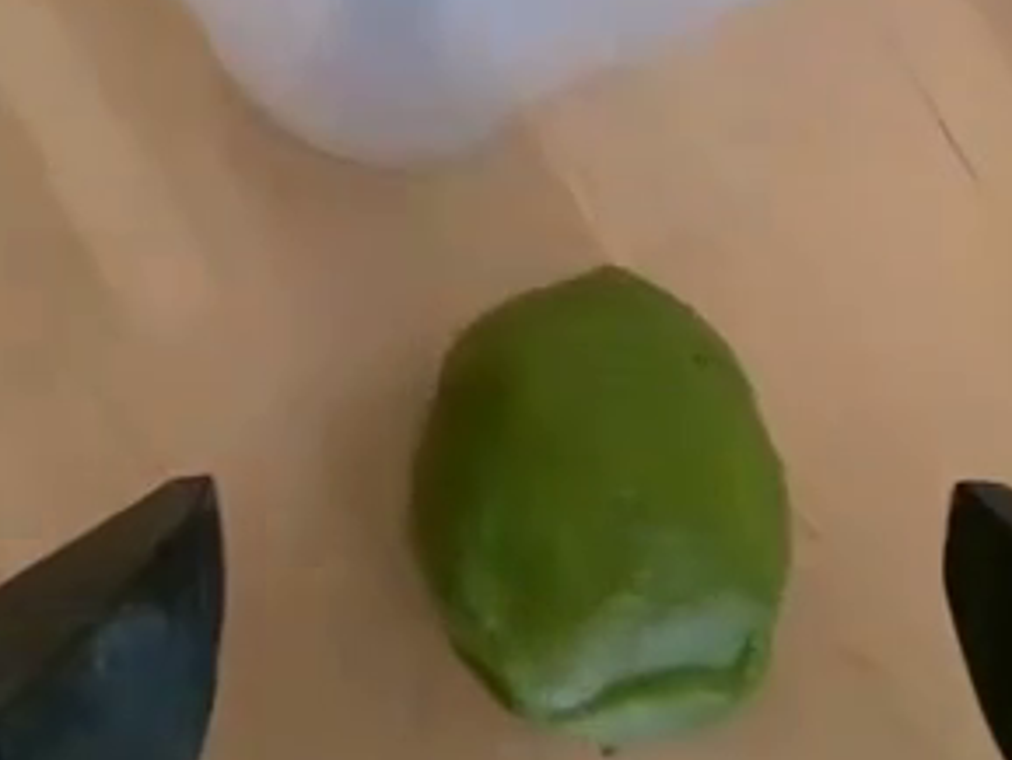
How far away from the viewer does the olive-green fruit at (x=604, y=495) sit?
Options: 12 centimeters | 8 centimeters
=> 12 centimeters
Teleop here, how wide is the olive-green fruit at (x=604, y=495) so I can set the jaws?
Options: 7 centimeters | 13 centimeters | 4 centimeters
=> 4 centimeters
